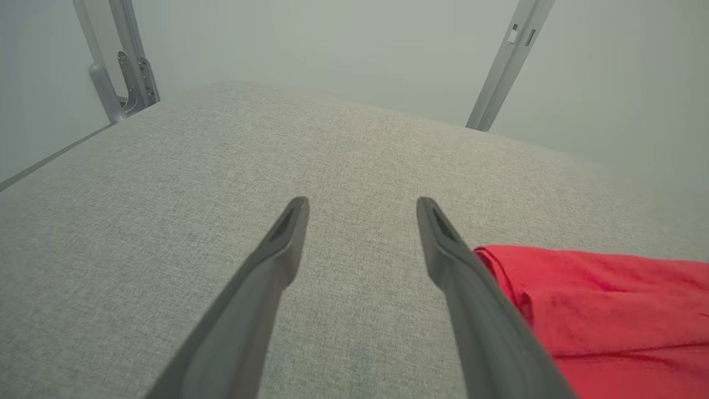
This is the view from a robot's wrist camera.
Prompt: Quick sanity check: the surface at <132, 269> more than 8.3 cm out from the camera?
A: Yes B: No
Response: A: Yes

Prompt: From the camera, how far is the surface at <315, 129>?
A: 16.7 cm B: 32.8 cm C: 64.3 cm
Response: B: 32.8 cm

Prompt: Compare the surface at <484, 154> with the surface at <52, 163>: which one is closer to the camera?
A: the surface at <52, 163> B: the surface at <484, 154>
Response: A: the surface at <52, 163>

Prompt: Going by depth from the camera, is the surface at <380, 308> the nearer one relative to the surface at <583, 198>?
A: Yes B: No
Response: A: Yes

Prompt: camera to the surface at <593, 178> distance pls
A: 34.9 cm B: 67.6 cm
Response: A: 34.9 cm

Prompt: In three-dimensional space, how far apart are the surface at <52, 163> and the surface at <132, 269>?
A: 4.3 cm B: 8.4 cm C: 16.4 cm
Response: C: 16.4 cm

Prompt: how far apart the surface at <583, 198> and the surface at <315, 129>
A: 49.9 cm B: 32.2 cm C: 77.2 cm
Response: B: 32.2 cm

